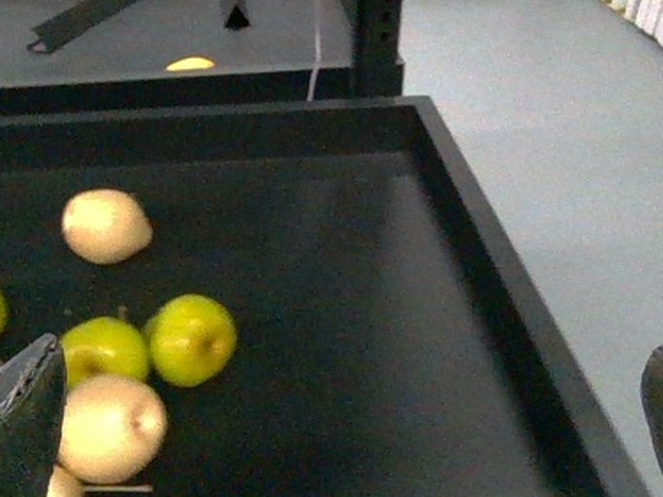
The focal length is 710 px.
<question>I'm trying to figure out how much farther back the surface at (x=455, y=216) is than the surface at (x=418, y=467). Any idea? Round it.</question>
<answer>22 centimetres</answer>
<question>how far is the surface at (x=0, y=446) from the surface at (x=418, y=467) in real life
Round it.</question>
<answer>51 centimetres</answer>
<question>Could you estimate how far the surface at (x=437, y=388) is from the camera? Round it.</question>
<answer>62 centimetres</answer>
